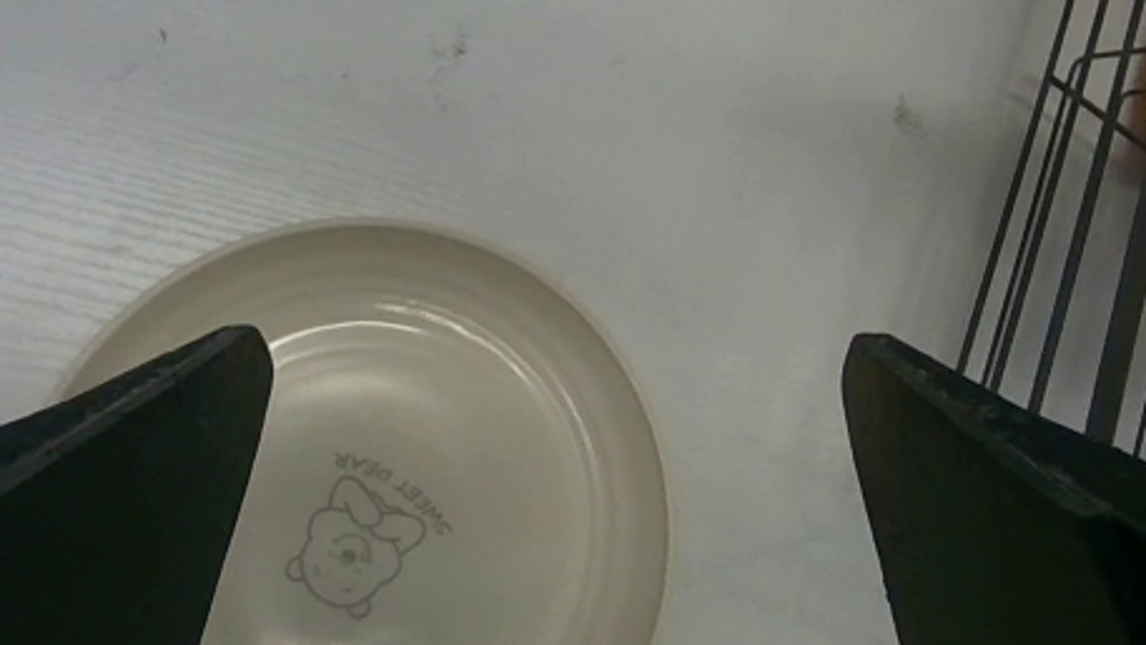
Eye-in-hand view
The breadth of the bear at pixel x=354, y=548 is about 32 millimetres.
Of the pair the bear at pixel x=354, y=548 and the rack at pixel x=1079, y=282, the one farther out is the rack.
